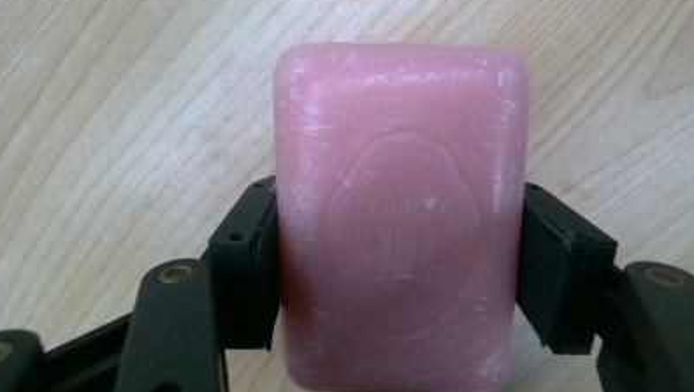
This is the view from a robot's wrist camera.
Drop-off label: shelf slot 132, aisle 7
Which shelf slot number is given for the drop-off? Slot 132
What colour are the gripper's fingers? Black
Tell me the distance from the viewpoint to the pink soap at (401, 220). 7.4 centimetres.
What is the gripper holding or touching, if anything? The gripper is holding a pink bar of soap.
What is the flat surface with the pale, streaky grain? It is a wooden or wood-effect surface, such as a tabletop.
